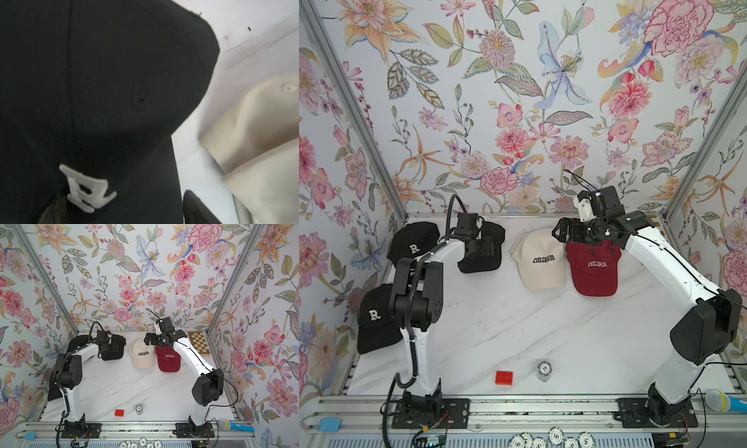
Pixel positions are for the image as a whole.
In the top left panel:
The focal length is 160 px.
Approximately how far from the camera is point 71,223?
0.389ft

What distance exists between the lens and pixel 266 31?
0.778 ft

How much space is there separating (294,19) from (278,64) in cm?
8.0

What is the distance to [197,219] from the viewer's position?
0.269ft

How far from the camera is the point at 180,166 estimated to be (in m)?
0.168

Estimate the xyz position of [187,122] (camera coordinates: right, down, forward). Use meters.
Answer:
(0.037, 0.010, 0.178)

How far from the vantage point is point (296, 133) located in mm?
152

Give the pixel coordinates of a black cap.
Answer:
(71, 78)

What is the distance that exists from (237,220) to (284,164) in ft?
0.246

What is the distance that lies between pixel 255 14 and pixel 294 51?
0.070 meters

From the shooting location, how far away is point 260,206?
16.5 centimetres

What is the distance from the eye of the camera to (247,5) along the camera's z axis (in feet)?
0.769

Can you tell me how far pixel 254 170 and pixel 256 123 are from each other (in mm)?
40

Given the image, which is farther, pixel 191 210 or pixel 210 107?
pixel 210 107

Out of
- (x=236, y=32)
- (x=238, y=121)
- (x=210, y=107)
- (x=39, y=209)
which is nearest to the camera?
(x=39, y=209)

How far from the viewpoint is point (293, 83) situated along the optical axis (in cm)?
16.0

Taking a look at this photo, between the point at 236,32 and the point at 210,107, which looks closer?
the point at 210,107

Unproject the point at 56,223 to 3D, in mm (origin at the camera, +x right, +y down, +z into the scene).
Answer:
(-46, 51, 77)
